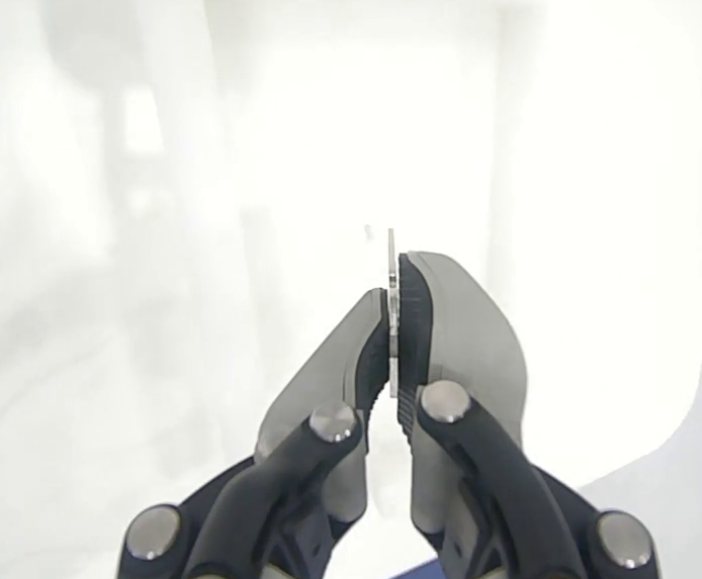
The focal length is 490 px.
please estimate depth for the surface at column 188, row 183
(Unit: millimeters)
Approximately 175 mm
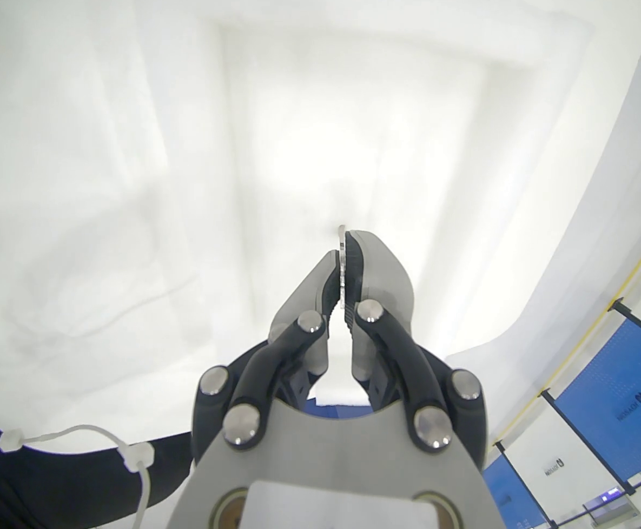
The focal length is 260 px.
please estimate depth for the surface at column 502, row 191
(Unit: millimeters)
Approximately 217 mm
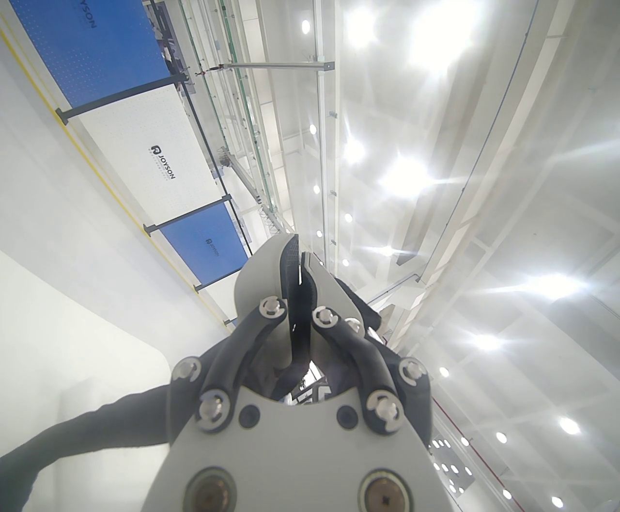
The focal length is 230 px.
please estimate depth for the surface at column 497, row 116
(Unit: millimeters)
Approximately 2575 mm
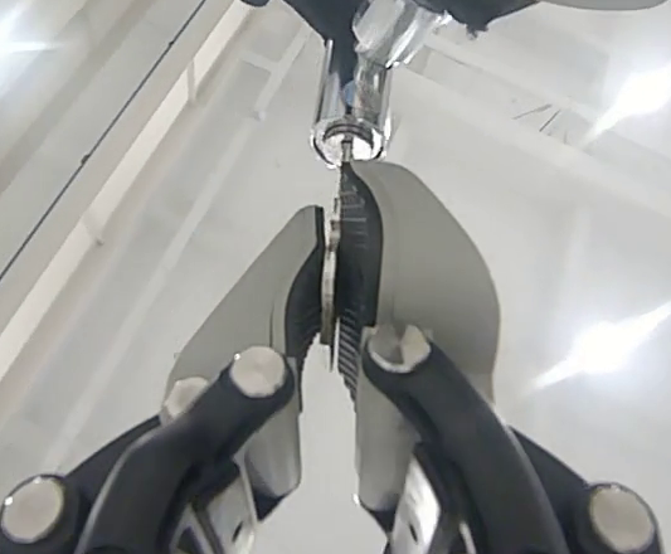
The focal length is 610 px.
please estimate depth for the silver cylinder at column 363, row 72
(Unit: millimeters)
Approximately 139 mm
